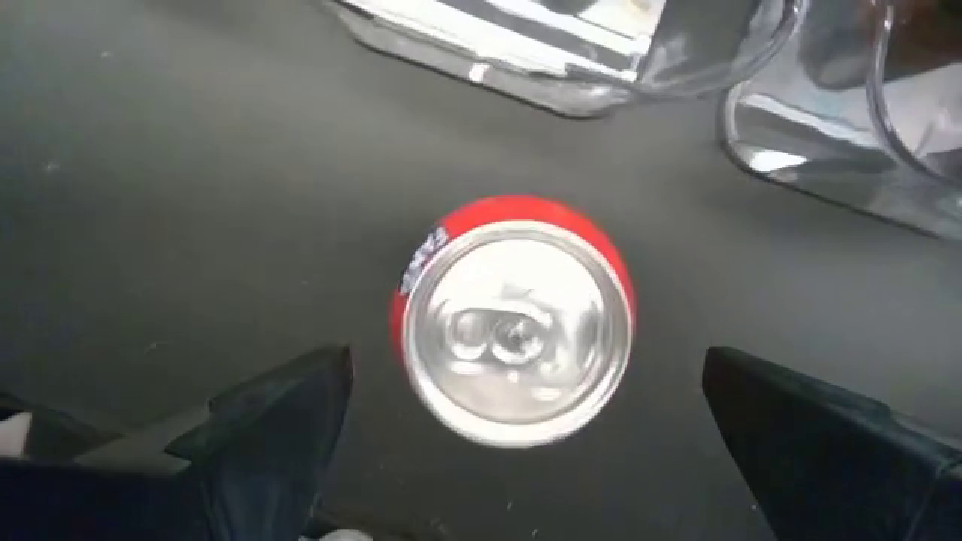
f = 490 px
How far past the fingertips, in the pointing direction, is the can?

1.1 cm.

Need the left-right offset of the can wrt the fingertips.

Left 0.3 cm.

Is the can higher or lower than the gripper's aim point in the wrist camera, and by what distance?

Up 0.7 cm.

